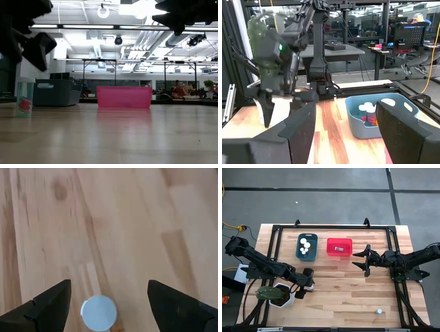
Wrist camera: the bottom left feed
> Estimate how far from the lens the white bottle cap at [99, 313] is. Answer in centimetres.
12 centimetres
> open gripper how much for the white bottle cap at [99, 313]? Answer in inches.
1 inch
